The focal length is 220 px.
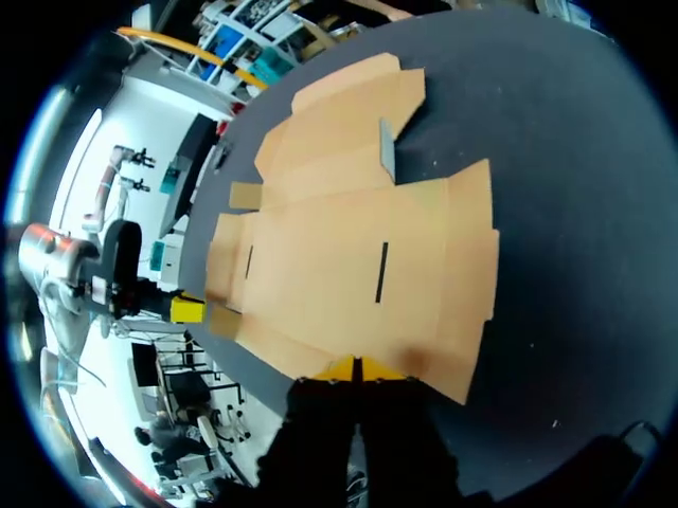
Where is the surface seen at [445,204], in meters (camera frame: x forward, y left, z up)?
(0.138, -0.062, 0.046)

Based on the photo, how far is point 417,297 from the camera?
5.60 inches

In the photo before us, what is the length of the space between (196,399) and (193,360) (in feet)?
1.692

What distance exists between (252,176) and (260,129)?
0.470 feet

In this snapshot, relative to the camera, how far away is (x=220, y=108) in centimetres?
215.9

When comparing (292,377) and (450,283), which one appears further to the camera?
(292,377)

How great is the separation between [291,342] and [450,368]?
148 mm

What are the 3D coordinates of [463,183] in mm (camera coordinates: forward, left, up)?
(119, -68, 56)

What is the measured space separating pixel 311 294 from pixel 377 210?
93 mm

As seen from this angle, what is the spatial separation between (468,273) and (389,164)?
0.303 feet

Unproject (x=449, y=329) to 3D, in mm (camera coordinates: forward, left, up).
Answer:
(118, -55, -34)

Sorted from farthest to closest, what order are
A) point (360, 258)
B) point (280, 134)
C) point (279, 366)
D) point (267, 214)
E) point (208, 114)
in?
point (208, 114)
point (280, 134)
point (267, 214)
point (279, 366)
point (360, 258)

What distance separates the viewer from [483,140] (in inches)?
4.98

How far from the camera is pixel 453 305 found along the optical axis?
0.390 feet

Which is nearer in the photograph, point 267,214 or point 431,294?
point 431,294

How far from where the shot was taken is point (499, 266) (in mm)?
116

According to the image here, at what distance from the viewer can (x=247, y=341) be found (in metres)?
0.235

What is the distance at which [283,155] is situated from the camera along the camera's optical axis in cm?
26.6

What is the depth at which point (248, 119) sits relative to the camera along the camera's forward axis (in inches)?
17.28

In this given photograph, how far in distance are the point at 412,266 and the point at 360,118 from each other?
17.2cm

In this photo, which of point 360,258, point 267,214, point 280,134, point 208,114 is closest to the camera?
point 360,258

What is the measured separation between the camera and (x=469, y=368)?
0.094 meters

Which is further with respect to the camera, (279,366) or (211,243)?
(211,243)
